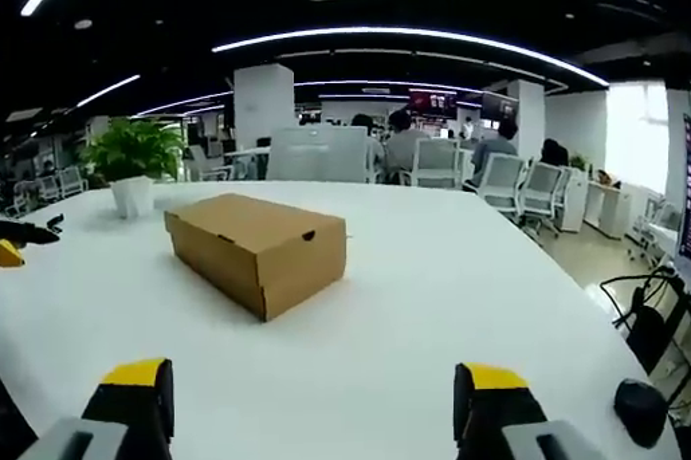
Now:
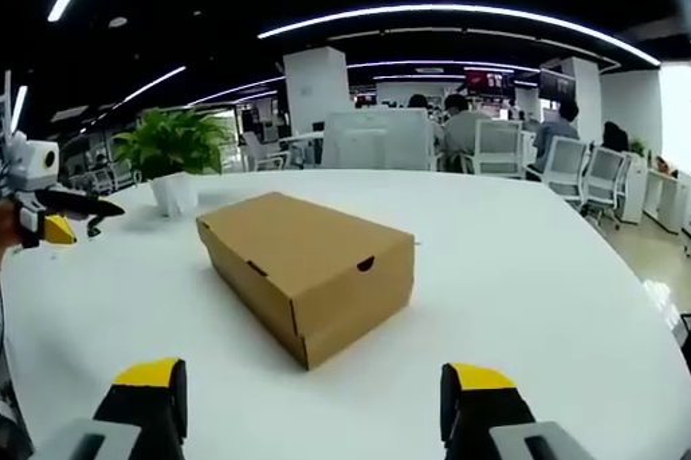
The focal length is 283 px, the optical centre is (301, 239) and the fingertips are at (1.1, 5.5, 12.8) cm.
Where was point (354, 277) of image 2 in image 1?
[300, 244]
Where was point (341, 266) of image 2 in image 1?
[291, 235]
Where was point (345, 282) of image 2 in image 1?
[293, 247]
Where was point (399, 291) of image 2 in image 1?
[335, 265]
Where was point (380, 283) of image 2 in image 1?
[319, 255]
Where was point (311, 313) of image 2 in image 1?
[269, 268]
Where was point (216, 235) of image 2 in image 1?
[185, 221]
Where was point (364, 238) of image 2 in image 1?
[307, 221]
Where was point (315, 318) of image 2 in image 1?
[272, 273]
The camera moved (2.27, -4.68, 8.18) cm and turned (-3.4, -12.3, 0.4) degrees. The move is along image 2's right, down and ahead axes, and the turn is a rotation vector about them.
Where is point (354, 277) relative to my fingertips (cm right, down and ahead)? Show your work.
Match in image 1: (300, 244)
Lens distortion: small
Without the rotation = (300, 244) rotated by (3.4, 12.3, -0.4) degrees = (362, 227)
Shift in y = 227 - 277 = -50 px
Pixels from centre = 227 - 239 = -12 px
Depth = (focal length * move down - pixels from centre * move ahead) / shift = (283 * (-4.68) - (-12) * 8.18) / (-50) = (-1324.44 - (-98.16)) / (-50) = -1226.28 / (-50) = 24.5 cm
Right of the camera = (x - centre x) * depth / focal length = (354 - 301) * 24.5 / 283 = 4.6 cm
Down from the camera = (y - centre y) * depth / focal length = (277 - 239) * 24.5 / 283 = 3.3 cm
From the fingertips = (right, down, depth) - fingertips = (4.6, 3.3, 24.5) - (1.1, 5.5, 12.8) = (3.5, -2.2, 11.7) cm
Between the fingers? no
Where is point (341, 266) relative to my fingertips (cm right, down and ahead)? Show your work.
Match in image 1: (291, 235)
Lens distortion: small
Without the rotation = (291, 235) rotated by (3.4, 12.3, -0.4) degrees = (352, 218)
Shift in y = 218 - 266 = -48 px
Pixels from centre = 218 - 239 = -21 px
Depth = (focal length * move down - pixels from centre * move ahead) / shift = (283 * (-4.68) - (-21) * 8.18) / (-48) = (-1324.44 - (-171.78)) / (-48) = -1152.66 / (-48) = 24.0 cm
Right of the camera = (x - centre x) * depth / focal length = (341 - 301) * 24.0 / 283 = 3.4 cm
Down from the camera = (y - centre y) * depth / focal length = (266 - 239) * 24.0 / 283 = 2.3 cm
From the fingertips = (right, down, depth) - fingertips = (3.4, 2.3, 24.0) - (1.1, 5.5, 12.8) = (2.3, -3.2, 11.2) cm
Between the fingers? no
